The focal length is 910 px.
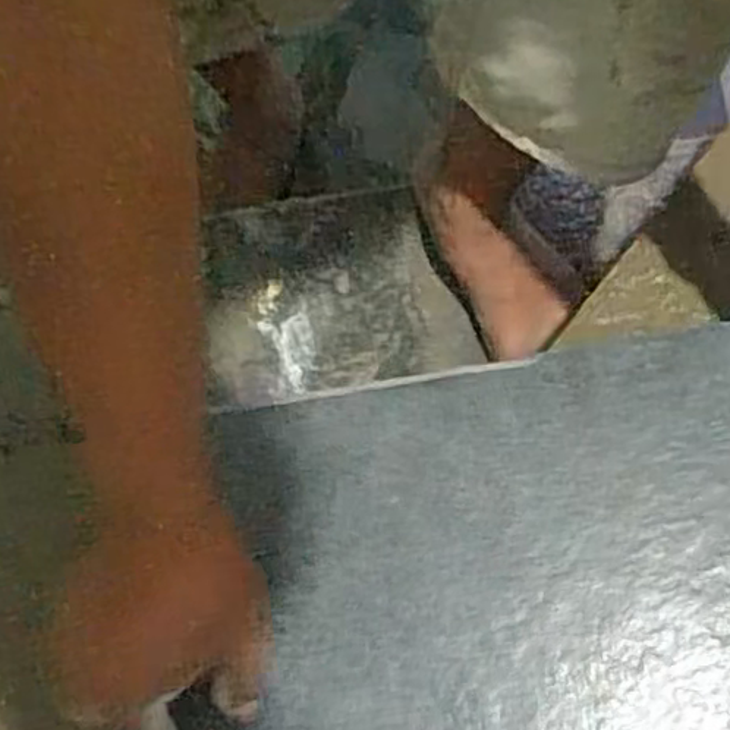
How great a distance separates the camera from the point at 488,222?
75.9 centimetres

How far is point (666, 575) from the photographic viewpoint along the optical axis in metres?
0.50

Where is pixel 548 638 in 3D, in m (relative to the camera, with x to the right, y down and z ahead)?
(0.106, 0.158, 0.498)

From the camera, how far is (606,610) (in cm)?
50.1

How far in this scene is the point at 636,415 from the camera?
541mm

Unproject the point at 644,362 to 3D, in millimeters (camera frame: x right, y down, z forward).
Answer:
(174, -1, 553)

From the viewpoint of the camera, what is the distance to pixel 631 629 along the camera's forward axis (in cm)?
49.5

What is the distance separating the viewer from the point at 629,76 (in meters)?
0.53

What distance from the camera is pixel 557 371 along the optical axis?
55.6 centimetres

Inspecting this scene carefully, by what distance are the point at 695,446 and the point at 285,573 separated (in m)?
0.26

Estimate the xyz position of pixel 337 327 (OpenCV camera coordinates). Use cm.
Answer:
(-2.0, -2.8, 83.3)

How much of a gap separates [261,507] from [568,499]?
0.605ft

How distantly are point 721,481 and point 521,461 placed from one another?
0.12 meters

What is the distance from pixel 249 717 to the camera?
500 mm

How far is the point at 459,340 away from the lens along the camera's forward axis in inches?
31.98
